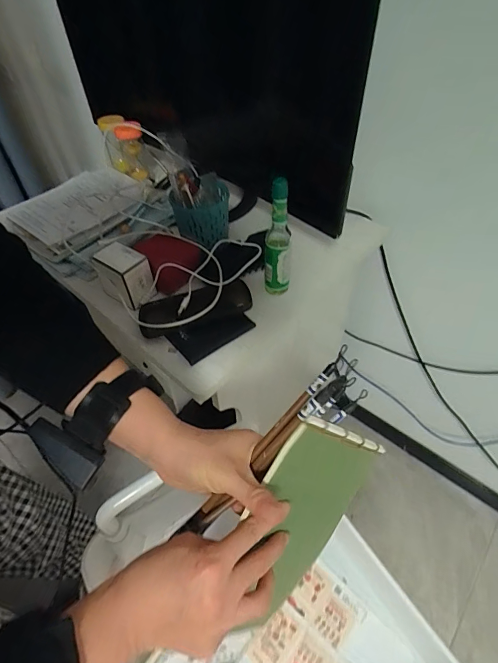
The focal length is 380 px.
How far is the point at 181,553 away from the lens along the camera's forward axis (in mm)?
288

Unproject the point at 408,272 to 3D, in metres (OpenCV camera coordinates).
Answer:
(0.337, -0.125, 0.801)

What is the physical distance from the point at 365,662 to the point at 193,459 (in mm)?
328

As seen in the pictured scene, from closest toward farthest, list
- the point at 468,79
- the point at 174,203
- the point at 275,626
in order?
1. the point at 468,79
2. the point at 275,626
3. the point at 174,203

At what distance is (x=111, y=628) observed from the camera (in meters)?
0.259

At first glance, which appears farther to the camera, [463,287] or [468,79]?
[463,287]

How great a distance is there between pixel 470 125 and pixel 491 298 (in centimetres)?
45.0

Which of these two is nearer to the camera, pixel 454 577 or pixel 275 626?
pixel 275 626

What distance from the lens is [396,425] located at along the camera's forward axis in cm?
115.8

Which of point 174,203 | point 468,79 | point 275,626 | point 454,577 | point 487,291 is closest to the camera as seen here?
point 468,79

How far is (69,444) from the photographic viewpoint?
0.322m

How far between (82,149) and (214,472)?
1.059 metres

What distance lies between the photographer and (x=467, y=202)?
0.592 m

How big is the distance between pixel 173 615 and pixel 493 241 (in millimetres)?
716

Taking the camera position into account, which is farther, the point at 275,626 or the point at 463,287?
the point at 463,287

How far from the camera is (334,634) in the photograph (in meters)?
0.442

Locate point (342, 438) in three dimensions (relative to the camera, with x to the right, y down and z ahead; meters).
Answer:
(0.084, 0.097, 0.348)

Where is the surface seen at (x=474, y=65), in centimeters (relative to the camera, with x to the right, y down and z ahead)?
(18.4, -21.8, 30.6)

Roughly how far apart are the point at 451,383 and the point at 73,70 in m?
1.194

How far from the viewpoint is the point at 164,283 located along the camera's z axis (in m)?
0.618

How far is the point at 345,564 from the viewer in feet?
1.595

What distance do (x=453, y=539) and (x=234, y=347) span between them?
3.210ft

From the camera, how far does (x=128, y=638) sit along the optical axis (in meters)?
0.261
